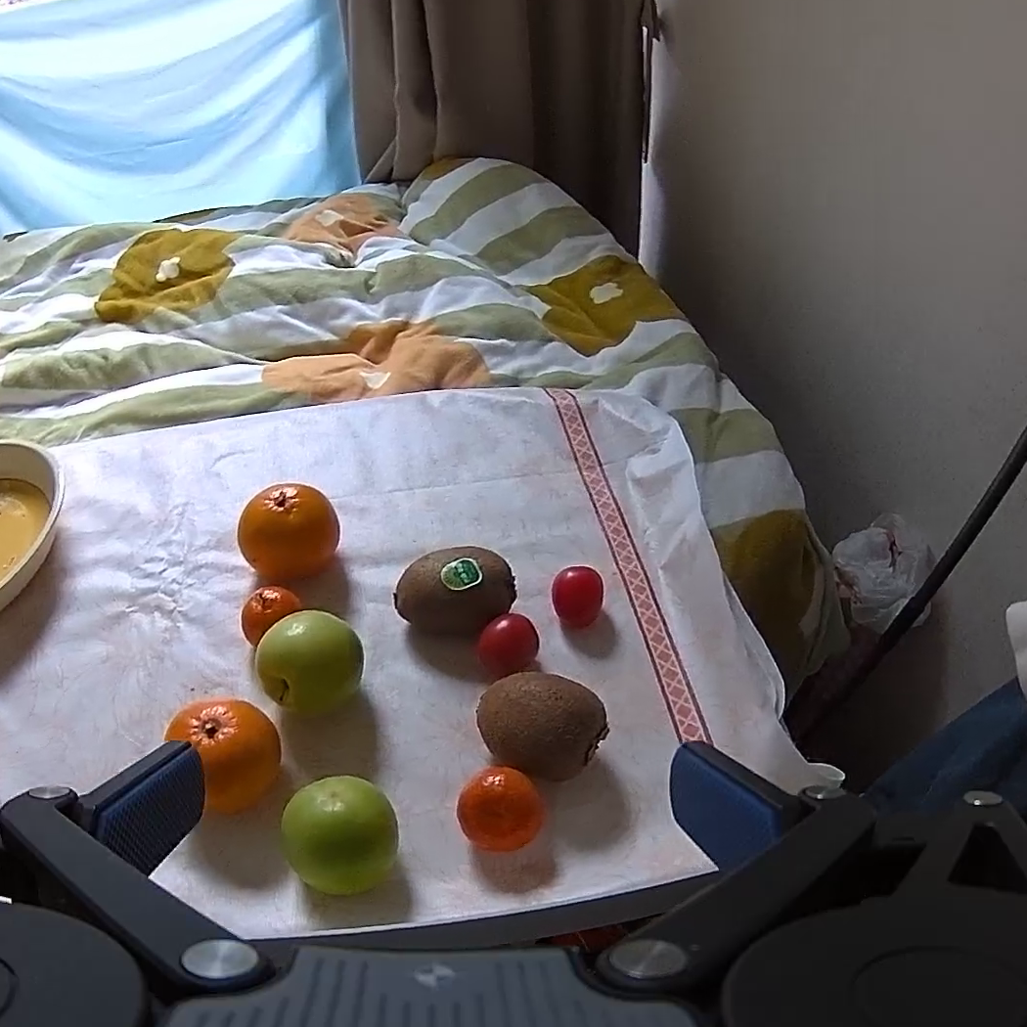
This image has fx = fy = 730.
### Suppose the green apple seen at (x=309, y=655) and a cup placed at the exact middle of the image trade positions. Which way does the green apple travel, left or right?
Right

### Suppose the plain kiwi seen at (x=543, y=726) is moved to where the big orange seen at (x=233, y=735) now sits. Which way does it go in the image, left or right?
Left

### If the image were rotated 180 degrees, which side of the tiny orange seen at (x=499, y=801) would the big orange seen at (x=233, y=735) be on, left or right?
Right

### Put a dot at the midpoint of the green apple and the tiny orange seen at (x=499, y=801): is the green apple to the dot's right or left?
Left

